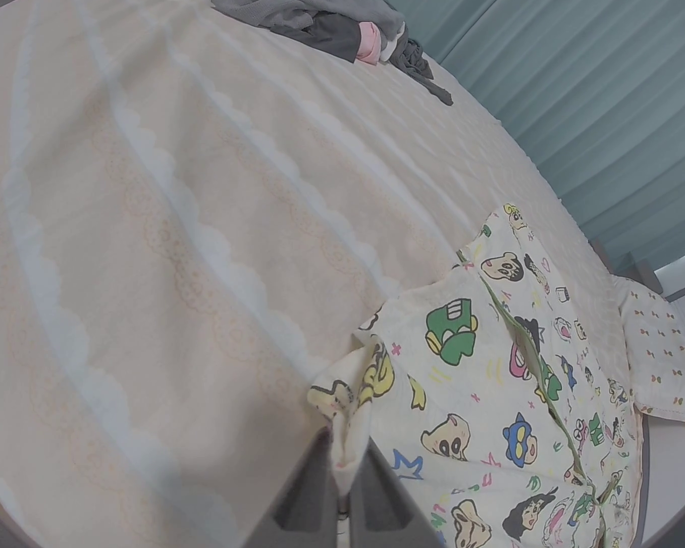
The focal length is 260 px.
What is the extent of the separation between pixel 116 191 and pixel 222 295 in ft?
0.259

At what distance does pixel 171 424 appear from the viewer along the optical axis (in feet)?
0.253

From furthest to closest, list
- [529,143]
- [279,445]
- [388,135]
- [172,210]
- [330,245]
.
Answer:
[529,143]
[388,135]
[330,245]
[172,210]
[279,445]

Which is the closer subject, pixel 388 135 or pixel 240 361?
pixel 240 361

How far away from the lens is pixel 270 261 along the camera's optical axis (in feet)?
0.431

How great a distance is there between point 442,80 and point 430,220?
2.667 ft

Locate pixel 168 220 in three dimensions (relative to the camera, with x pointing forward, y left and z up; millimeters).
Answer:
(111, 84, 27)

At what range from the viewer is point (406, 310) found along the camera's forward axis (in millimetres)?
151

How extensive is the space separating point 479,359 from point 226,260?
175 mm

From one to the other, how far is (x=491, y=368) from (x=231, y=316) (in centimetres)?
17.9

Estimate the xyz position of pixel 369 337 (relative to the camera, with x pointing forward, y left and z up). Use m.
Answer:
(0.133, -0.014, -0.033)

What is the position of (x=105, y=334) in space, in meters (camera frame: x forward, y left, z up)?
(0.078, 0.092, -0.022)

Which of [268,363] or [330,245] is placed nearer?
[268,363]

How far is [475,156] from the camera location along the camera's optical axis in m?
0.412

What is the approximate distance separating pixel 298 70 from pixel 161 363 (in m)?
0.315

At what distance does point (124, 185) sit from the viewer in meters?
0.106

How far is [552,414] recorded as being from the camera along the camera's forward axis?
18.9 centimetres

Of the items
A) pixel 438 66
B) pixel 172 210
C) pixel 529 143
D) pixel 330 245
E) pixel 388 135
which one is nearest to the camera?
pixel 172 210

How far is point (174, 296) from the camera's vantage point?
0.099m

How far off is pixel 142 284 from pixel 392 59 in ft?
2.123

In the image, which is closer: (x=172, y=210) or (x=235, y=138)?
(x=172, y=210)

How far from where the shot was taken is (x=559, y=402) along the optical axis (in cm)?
19.9

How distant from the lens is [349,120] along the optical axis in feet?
0.812
